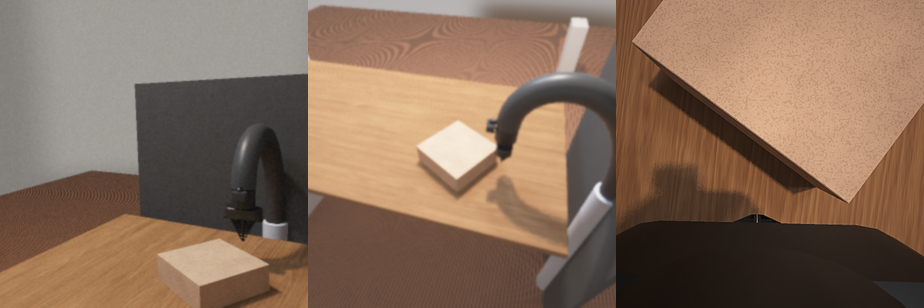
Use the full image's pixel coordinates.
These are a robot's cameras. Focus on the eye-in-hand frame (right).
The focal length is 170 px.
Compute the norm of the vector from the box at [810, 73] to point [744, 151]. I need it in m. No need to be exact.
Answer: around 0.10m
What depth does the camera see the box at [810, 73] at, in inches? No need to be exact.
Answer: around 5in
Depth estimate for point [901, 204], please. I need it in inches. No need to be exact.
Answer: around 8in
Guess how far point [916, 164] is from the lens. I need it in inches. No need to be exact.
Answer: around 8in
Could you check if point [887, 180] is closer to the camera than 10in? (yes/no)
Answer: yes
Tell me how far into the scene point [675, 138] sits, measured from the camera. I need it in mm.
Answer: around 192mm
